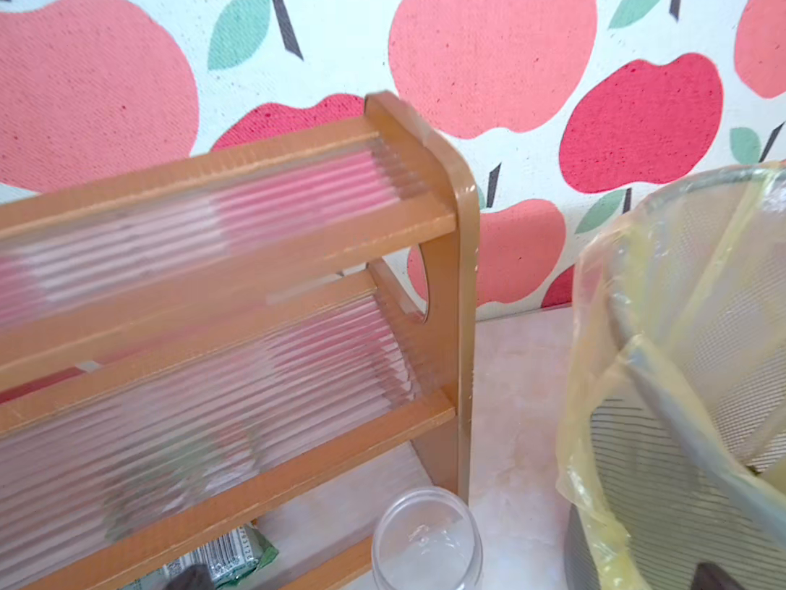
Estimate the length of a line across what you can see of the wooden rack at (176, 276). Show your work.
True size ≈ 17.3 cm
Edges: (46, 195), (150, 571)
Apparent size = √((150 - 46)² + (571 - 195)²) = 390 px
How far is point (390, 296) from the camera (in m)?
0.351
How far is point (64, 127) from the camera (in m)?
0.366
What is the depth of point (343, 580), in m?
0.364
